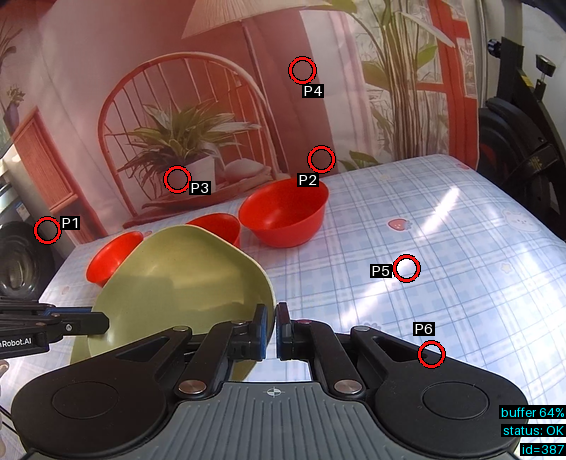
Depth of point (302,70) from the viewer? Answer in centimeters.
43.9 cm

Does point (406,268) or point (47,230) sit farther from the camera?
point (47,230)

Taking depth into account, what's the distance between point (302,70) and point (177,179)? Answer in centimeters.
37.6 cm

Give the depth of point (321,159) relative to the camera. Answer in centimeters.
57.7 cm

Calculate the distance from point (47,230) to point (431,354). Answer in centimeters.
176.1 cm

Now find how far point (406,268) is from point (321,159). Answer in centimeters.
38.9 cm

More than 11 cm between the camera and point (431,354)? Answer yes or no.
no

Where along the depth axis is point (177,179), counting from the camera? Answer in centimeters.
59.4 cm

